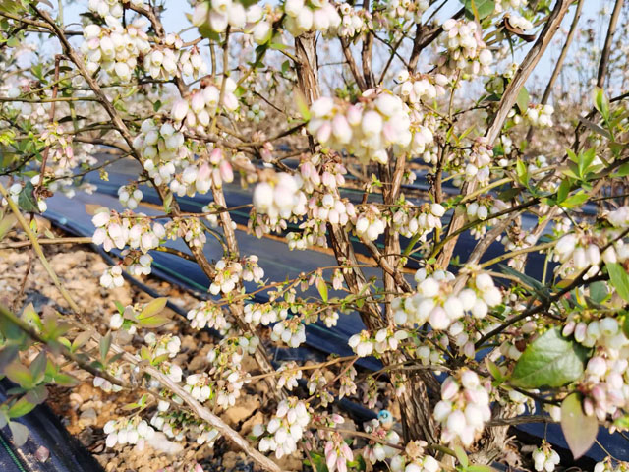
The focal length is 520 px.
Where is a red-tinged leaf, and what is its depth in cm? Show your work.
Position in the image: (577, 426)
Edge pixels: (570, 394), (584, 453)
Size in the image = √((584 - 570)² + (453 - 394)²) = 61 px
True size ≈ 3.1 cm
Distance = focal length × true size / size in the image = 520 × 3.1 / 61 = 26.4 cm
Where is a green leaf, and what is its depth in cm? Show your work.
Position in the image: (549, 362)
Edge pixels: (510, 379), (585, 348)
Size in the image = √((585 - 510)² + (379 - 348)²) = 81 px
True size ≈ 4.4 cm
Distance = focal length × true size / size in the image = 520 × 4.4 / 81 = 28.2 cm
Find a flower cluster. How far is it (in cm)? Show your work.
Position in the image: (363, 125)
Edge pixels: (308, 123), (410, 128)
Size in the image = √((410 - 308)² + (128 - 123)²) = 102 px
True size ≈ 5.0 cm
Distance = focal length × true size / size in the image = 520 × 5.0 / 102 = 25.5 cm
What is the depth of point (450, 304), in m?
0.27
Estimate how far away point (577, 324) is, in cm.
28.1
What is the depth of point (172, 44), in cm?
39.9
